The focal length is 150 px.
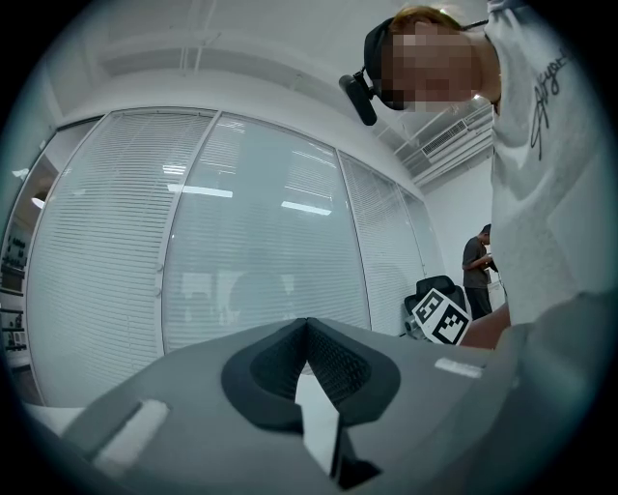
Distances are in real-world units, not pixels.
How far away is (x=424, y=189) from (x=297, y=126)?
282.6 cm

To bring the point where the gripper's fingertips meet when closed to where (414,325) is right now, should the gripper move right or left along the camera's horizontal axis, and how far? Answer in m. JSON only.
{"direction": "right", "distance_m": 0.176}

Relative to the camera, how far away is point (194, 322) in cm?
44.8

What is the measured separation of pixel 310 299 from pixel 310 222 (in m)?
0.436

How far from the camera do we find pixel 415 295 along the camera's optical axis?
102.4 centimetres

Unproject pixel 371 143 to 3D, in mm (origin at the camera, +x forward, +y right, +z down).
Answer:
(1859, 933, -1574)

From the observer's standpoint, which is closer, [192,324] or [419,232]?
[192,324]

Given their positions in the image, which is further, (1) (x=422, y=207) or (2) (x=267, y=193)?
(1) (x=422, y=207)

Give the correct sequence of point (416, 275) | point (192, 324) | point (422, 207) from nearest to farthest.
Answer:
1. point (192, 324)
2. point (416, 275)
3. point (422, 207)

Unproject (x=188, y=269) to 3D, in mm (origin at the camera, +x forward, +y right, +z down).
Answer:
(497, -502, 95)

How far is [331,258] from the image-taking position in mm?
856

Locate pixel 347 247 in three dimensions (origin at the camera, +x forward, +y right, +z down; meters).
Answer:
(0.940, 0.243, 0.010)

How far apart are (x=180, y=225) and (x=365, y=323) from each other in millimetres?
1133

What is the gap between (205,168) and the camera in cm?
64.2

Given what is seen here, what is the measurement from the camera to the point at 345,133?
153.2 cm

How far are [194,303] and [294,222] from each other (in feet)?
2.024

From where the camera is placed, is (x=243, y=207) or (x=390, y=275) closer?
(x=243, y=207)

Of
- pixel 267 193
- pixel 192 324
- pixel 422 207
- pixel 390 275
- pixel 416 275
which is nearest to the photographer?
pixel 192 324

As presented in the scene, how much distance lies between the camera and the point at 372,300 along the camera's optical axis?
2.972ft

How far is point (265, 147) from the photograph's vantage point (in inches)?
34.62

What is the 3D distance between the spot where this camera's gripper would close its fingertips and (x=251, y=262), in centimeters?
59.5

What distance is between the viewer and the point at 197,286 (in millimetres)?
496

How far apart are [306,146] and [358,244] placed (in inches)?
36.08

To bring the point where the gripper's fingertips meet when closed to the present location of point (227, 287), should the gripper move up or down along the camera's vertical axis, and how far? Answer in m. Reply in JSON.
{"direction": "down", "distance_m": 0.121}

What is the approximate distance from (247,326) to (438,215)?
3.286 metres

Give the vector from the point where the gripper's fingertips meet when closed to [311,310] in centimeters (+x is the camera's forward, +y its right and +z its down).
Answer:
(58.8, -0.2, 27.2)

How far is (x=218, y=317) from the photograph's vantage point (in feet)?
1.642
